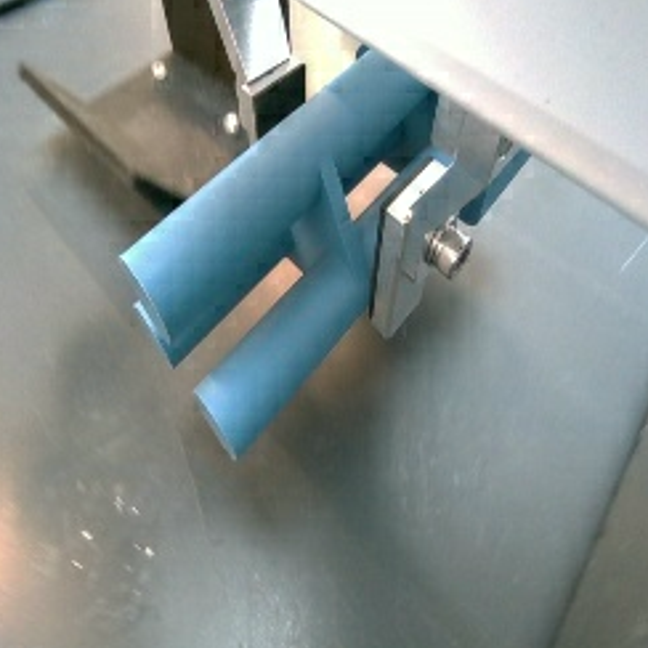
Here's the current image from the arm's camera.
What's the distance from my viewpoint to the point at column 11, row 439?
About 0.164 meters
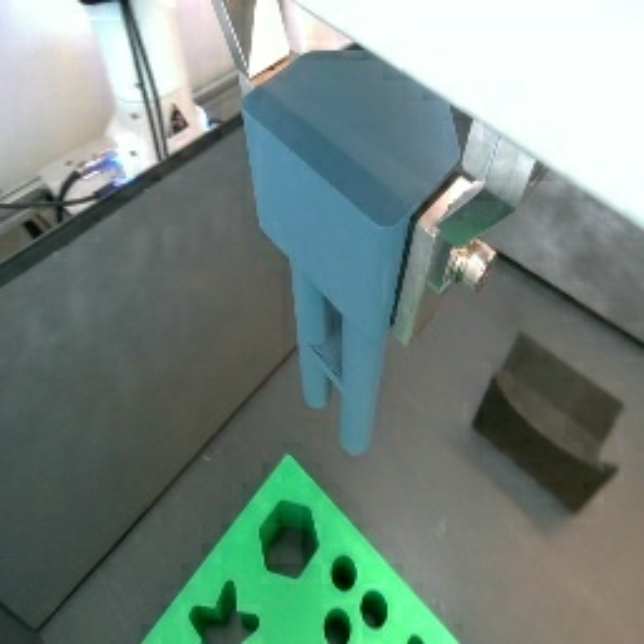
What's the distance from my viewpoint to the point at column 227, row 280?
About 0.457 meters
